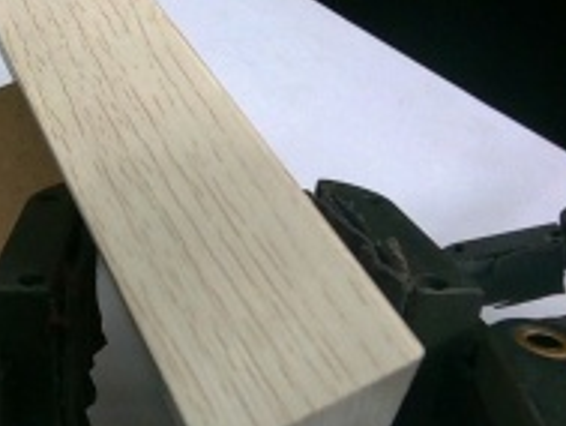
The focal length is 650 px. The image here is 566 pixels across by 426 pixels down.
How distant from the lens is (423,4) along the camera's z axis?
110.8cm

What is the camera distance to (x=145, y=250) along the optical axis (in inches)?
2.75

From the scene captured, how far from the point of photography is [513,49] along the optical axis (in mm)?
1030

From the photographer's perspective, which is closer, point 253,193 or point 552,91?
point 253,193

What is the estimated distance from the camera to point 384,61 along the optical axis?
48.6 cm

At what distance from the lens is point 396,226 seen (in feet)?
0.31

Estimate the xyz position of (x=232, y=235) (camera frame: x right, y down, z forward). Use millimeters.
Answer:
(-6, 2, 72)

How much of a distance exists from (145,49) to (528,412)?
0.214ft

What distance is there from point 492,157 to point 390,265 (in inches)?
14.68

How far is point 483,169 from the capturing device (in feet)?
1.40

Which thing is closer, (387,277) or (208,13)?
(387,277)

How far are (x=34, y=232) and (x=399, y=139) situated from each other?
0.36m

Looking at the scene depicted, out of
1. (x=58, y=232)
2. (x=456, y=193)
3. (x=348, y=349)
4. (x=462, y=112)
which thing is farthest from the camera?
(x=462, y=112)

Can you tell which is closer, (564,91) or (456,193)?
(456,193)

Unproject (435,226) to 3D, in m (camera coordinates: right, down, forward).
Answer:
(0.079, 0.007, 0.375)

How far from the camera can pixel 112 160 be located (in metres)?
0.08

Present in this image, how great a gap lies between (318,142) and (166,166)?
12.73 inches

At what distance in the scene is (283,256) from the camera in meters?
0.07

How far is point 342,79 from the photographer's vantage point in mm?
455

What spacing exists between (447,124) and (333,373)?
407 mm

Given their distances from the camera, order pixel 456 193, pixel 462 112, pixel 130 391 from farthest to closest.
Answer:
pixel 462 112 → pixel 456 193 → pixel 130 391

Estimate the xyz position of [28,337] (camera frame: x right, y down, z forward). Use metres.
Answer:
(-0.030, 0.015, 0.072)
